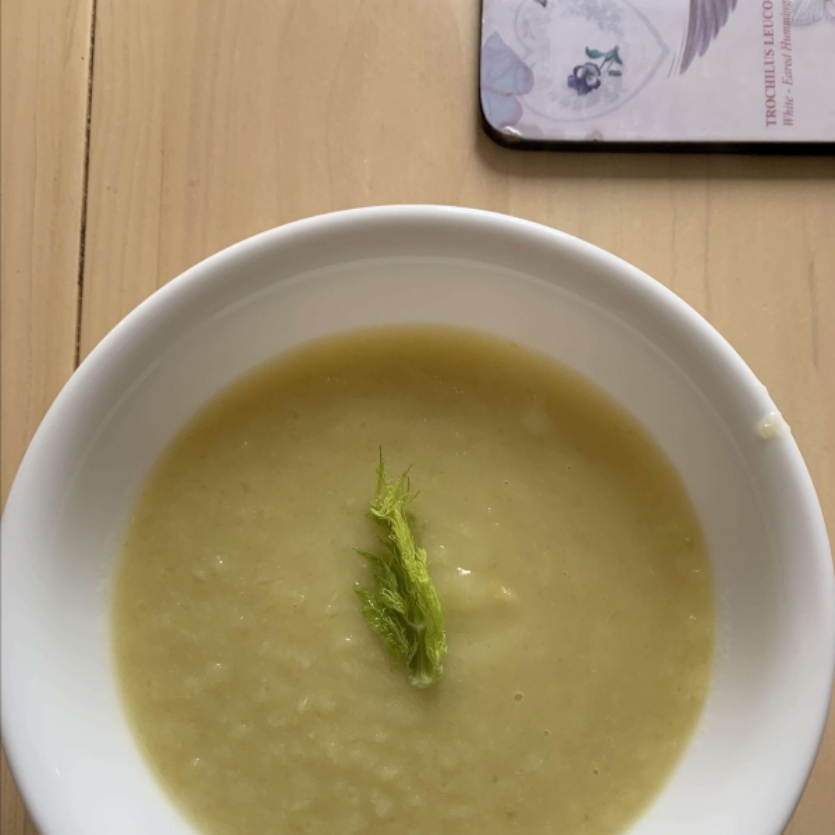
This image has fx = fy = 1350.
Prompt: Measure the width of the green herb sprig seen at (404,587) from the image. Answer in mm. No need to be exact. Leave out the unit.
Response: 15

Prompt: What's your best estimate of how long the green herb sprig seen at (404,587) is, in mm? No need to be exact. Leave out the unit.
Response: 48

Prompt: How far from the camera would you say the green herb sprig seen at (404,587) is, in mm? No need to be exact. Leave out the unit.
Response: 273

